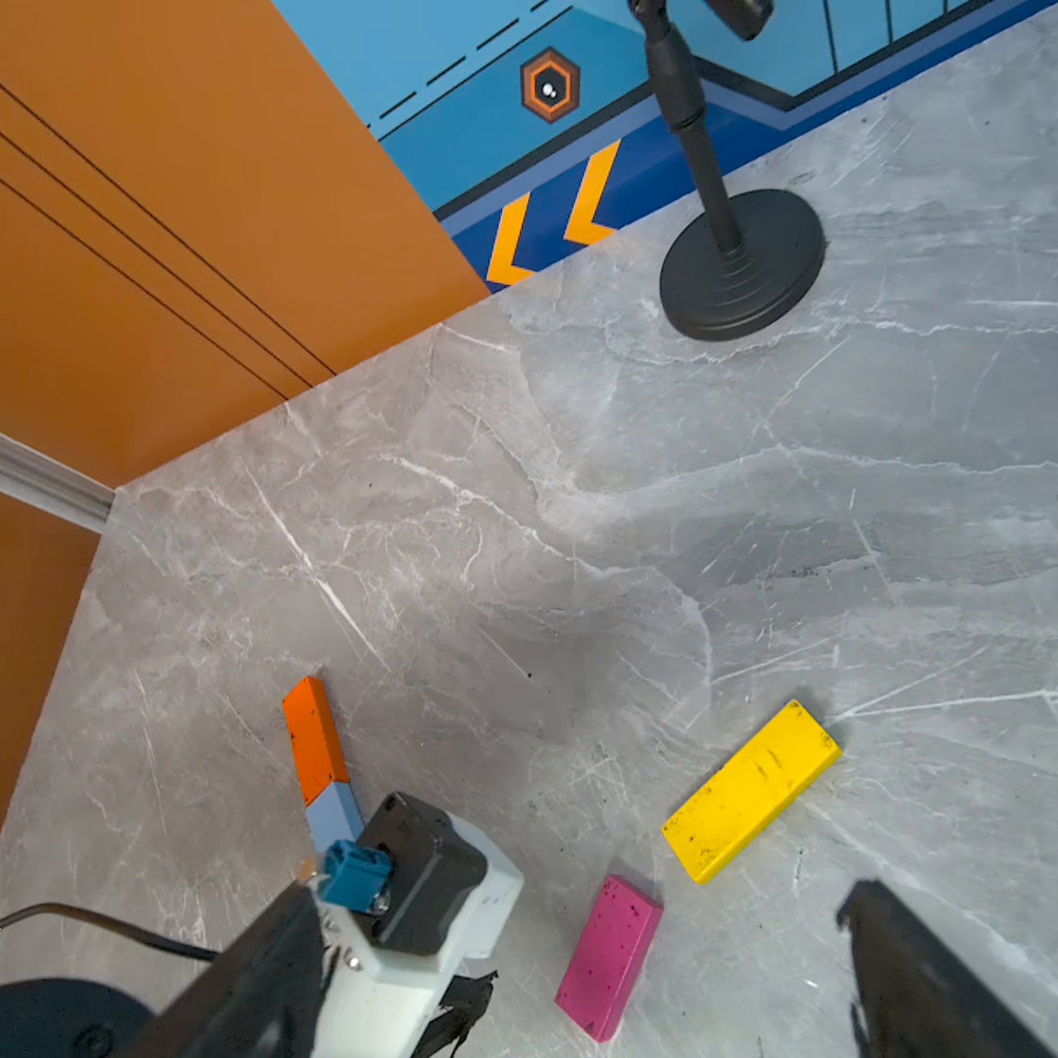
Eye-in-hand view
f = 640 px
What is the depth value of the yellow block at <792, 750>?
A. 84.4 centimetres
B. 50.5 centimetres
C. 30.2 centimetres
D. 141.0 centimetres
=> C
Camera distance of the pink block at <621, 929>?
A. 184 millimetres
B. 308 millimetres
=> B
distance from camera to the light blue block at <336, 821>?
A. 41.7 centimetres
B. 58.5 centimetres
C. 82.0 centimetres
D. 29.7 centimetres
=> A
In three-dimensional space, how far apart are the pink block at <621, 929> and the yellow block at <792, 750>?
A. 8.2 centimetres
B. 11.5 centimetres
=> B
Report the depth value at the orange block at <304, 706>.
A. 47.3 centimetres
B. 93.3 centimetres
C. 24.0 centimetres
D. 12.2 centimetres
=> A
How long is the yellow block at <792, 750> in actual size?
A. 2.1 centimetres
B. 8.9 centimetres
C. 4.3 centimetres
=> B
